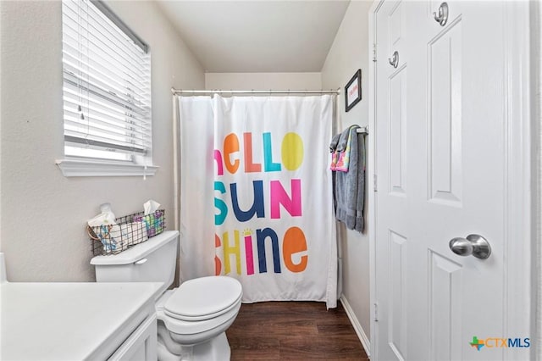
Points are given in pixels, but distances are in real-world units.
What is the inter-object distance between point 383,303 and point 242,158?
4.30ft

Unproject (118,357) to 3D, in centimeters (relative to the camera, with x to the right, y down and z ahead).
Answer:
(-35, 41, 49)

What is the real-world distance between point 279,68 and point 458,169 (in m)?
2.31

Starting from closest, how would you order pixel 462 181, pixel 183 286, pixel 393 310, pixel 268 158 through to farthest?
pixel 462 181 → pixel 393 310 → pixel 183 286 → pixel 268 158

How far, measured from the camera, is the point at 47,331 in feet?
1.50

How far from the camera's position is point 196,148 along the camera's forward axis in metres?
1.75

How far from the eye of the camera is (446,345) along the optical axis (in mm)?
681

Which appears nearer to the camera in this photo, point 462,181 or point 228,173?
point 462,181

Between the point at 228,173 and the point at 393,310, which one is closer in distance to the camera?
the point at 393,310

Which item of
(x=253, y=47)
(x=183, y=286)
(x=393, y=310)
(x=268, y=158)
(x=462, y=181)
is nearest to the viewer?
(x=462, y=181)

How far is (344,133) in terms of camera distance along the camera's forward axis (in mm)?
1418

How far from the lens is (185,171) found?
5.73 ft

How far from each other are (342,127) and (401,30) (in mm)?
871

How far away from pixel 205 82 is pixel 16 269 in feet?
7.99

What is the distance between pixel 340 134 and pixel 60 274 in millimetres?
1633

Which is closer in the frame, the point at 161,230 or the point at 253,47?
the point at 161,230

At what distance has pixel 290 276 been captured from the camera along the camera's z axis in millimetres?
1782

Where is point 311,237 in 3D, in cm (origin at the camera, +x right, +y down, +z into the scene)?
(34, 48, 177)

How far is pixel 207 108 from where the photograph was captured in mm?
1752

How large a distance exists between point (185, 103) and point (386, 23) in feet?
4.78

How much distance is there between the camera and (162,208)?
1567 millimetres

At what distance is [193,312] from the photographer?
1020mm

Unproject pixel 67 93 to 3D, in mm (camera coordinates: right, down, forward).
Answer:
(-853, -363, 890)
